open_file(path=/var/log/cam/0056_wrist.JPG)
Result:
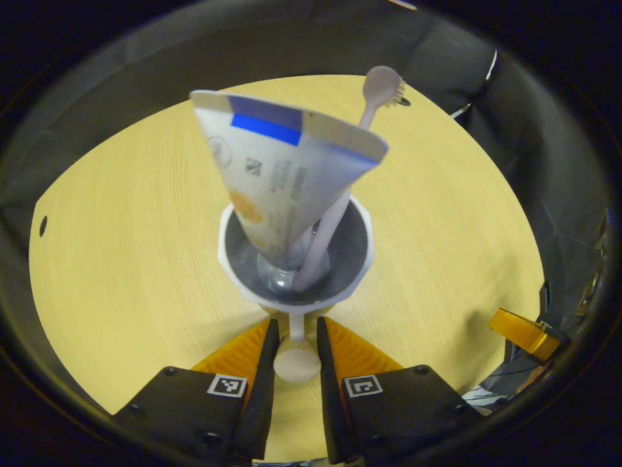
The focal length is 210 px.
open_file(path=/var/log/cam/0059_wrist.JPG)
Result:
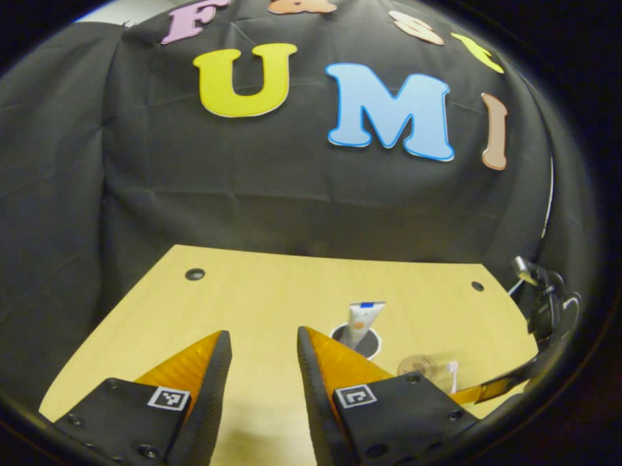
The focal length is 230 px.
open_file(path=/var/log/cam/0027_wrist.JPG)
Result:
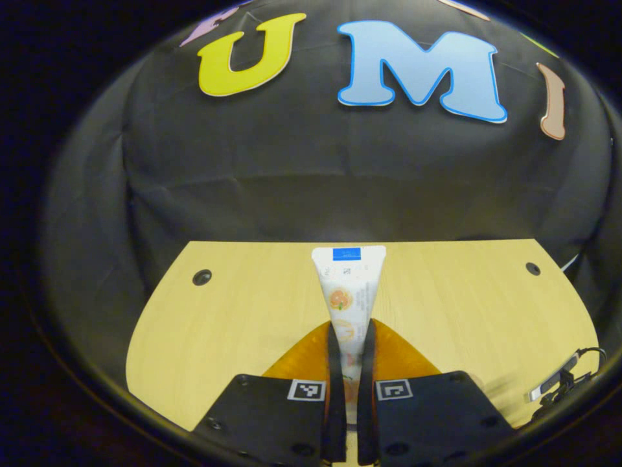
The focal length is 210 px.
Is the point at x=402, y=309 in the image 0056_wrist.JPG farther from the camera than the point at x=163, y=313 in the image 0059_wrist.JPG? Nope
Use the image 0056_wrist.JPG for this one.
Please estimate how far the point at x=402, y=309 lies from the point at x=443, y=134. 44.4 cm
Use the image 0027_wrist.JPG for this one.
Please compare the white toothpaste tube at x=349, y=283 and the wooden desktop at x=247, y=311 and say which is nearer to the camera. The white toothpaste tube
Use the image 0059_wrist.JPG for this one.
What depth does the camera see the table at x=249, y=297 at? 49.6 cm
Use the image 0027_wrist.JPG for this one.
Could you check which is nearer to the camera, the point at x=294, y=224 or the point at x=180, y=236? The point at x=294, y=224
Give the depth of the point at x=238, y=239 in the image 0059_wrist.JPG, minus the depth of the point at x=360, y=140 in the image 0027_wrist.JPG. 35.6 cm
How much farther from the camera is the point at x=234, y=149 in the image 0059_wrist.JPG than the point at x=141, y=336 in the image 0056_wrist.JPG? 42.1 cm
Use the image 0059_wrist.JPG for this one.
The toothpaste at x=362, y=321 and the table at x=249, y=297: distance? 31.1 cm
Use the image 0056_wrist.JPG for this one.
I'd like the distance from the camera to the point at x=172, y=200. 26.4 cm
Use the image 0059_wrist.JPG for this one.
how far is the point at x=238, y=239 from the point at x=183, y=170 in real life 34.7 cm
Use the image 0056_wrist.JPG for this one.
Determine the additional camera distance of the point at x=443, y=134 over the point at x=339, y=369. 28.1 cm
